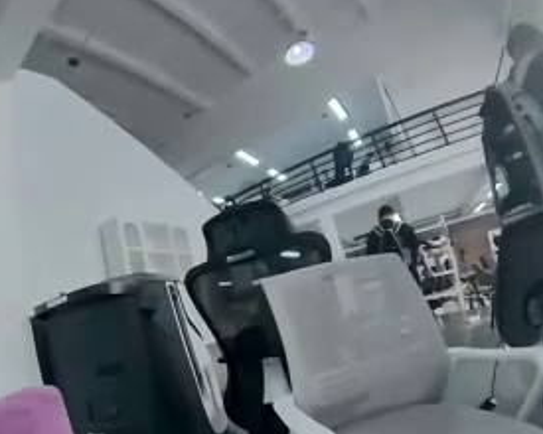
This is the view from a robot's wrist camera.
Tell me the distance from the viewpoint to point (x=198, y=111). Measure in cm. 673.2 centimetres
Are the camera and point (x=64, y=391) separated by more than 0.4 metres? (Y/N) Y
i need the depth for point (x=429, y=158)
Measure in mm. 5200 millimetres
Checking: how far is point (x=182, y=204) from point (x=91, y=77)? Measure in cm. 338.2 centimetres
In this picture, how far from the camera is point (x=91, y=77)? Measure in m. 4.754 metres
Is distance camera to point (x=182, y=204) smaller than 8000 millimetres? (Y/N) Y
